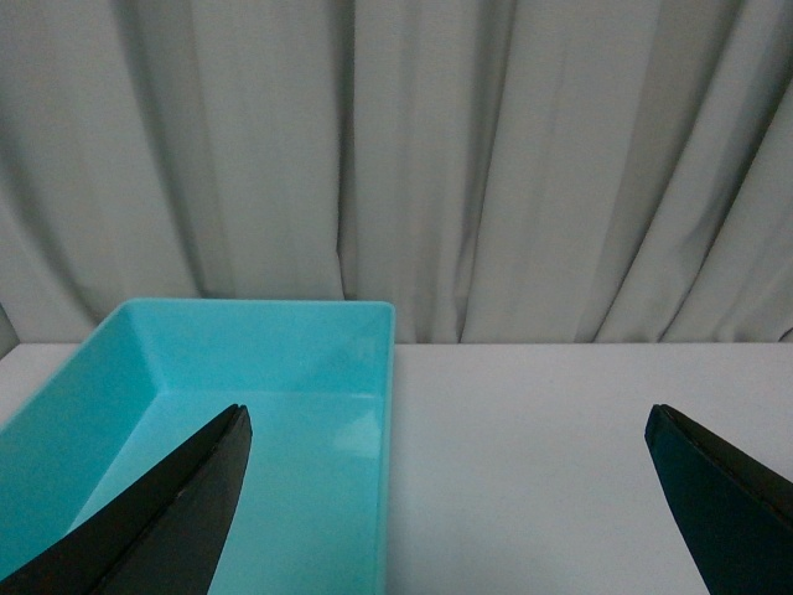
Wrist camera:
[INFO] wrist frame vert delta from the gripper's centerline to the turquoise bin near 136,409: 24cm down
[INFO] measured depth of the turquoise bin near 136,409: 44cm
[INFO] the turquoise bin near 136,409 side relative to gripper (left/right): Left
